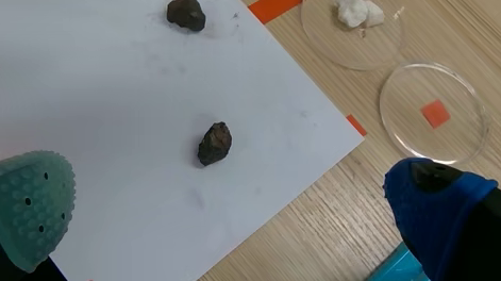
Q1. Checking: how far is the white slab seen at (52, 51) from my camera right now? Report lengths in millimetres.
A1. Looks like 283 mm.

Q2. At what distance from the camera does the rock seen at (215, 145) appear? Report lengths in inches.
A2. The camera is 10.5 in from the rock seen at (215, 145).

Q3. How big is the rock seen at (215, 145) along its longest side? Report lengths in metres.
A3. 0.029 m.

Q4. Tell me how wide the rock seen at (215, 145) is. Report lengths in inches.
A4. Looks like 0.7 in.

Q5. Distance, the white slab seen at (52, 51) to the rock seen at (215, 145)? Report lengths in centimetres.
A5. Straight line: 13.2 cm.

